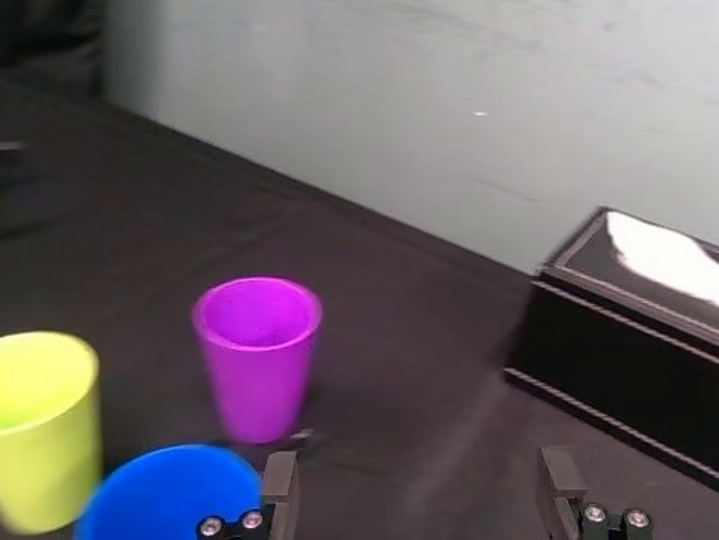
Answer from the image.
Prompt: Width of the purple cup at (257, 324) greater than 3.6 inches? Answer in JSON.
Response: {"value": false}

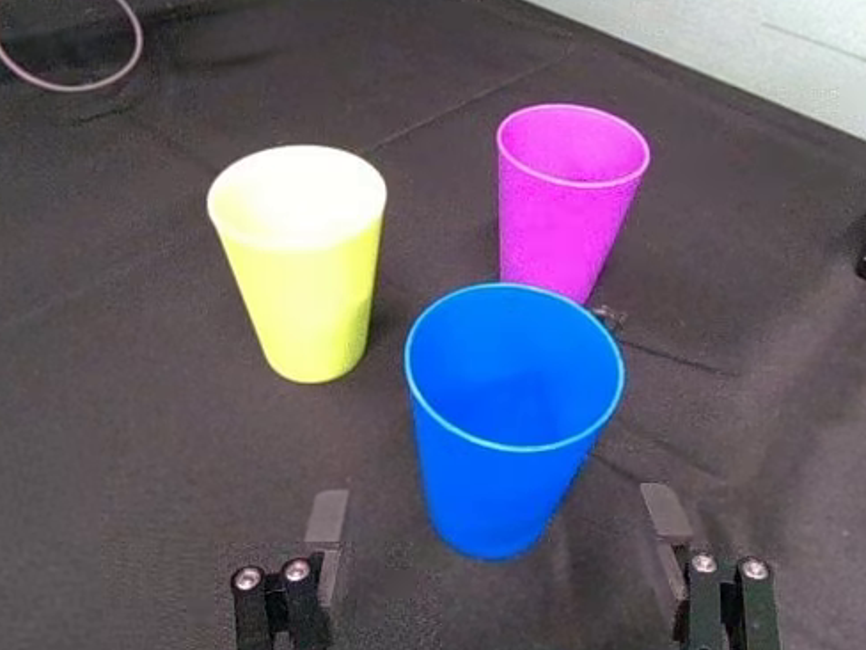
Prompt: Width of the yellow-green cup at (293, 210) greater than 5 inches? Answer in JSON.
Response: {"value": false}

